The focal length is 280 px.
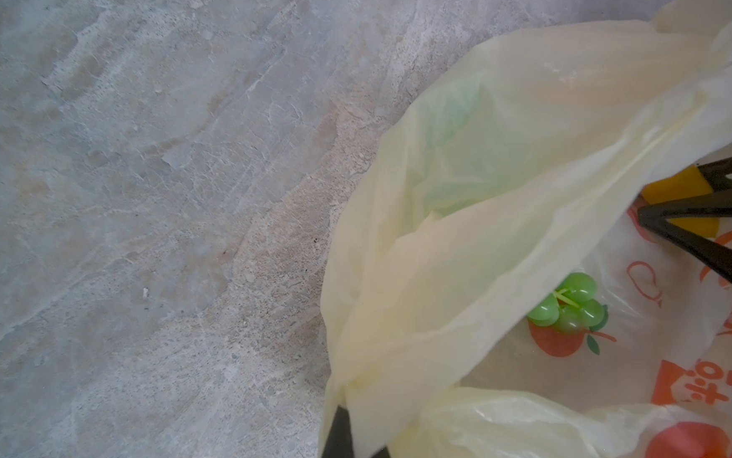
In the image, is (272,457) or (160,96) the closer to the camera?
(272,457)

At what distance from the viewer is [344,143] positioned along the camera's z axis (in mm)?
197

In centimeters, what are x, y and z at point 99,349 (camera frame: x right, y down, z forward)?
(-14.1, 5.9, 13.9)

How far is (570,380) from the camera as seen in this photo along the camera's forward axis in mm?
176

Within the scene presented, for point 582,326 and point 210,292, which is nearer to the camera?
point 210,292

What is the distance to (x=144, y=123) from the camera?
0.565ft

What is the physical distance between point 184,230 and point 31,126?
0.342 ft

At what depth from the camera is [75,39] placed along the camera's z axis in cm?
17.6

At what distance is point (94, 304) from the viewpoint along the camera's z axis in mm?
144

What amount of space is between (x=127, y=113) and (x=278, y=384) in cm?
17.9

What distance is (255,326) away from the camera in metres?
0.16

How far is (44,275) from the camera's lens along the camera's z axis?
14.2cm

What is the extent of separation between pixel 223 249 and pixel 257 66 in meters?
0.12

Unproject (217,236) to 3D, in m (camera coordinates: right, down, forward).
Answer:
(-0.089, 0.005, 0.165)

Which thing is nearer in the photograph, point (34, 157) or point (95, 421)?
point (95, 421)

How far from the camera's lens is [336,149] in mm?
195

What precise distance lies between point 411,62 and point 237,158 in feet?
0.48
